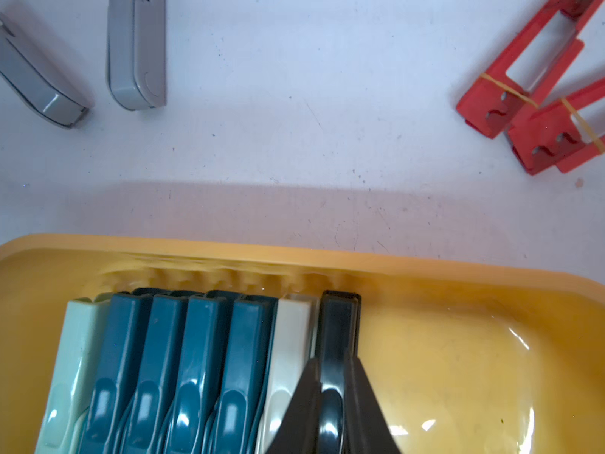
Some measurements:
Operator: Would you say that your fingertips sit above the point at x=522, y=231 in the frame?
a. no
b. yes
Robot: a.
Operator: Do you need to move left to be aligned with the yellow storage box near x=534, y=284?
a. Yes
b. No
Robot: b.
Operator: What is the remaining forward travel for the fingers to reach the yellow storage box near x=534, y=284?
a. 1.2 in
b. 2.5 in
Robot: a.
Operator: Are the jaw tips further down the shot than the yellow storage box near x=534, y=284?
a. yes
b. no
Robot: a.
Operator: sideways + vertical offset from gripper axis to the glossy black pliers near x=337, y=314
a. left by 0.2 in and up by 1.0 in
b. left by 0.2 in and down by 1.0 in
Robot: b.
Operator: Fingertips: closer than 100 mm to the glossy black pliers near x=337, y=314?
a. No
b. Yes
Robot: b.
